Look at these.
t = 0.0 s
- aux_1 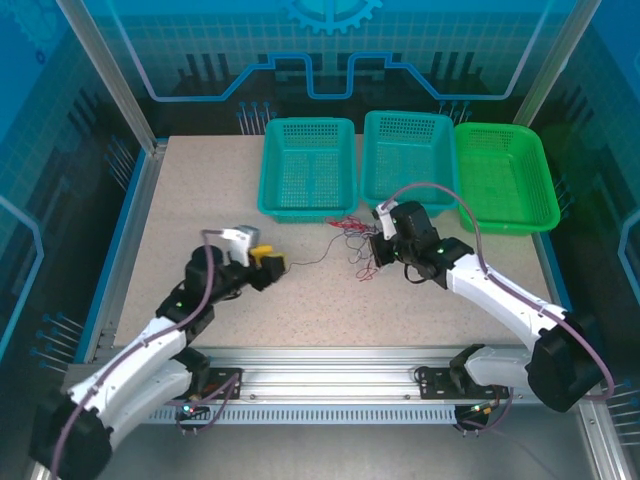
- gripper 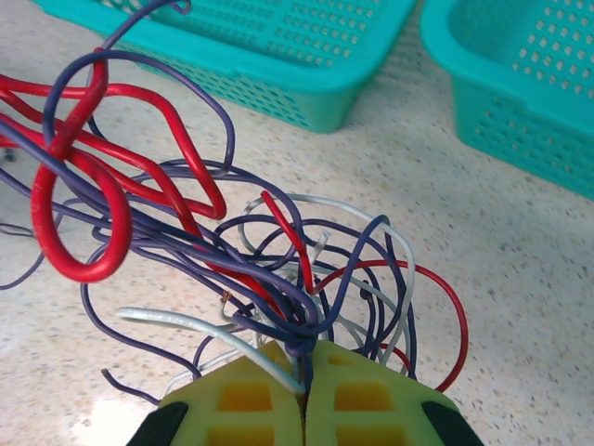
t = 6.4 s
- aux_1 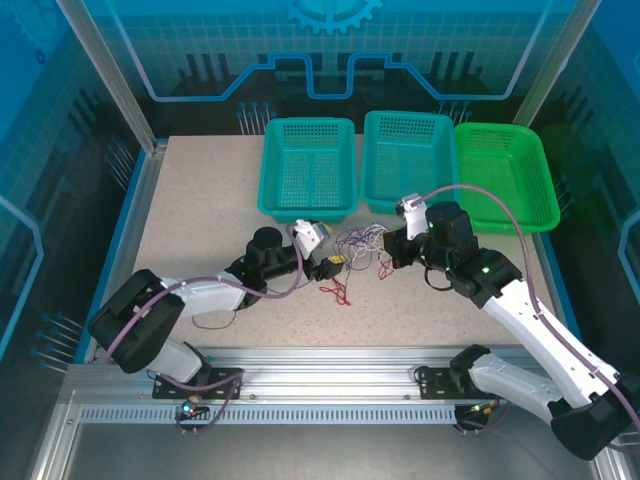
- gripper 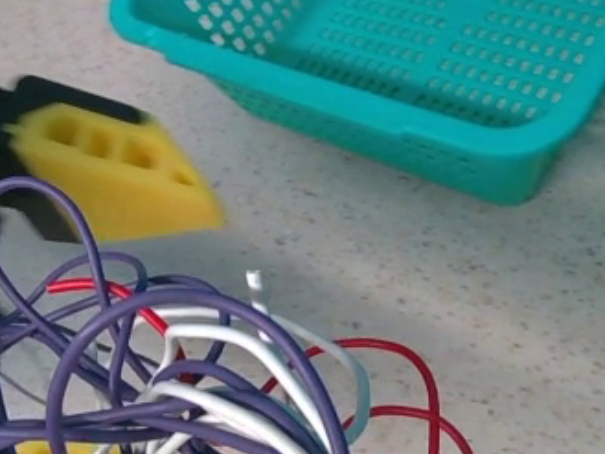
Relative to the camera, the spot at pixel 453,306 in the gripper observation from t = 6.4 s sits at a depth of 35.9 cm.
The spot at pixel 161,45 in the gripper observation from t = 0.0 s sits 18.8 cm from the camera.
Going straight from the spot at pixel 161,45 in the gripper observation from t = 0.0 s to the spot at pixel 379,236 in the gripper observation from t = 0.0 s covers 17.2 cm.
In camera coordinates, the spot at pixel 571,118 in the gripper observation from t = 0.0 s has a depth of 14.5 cm.
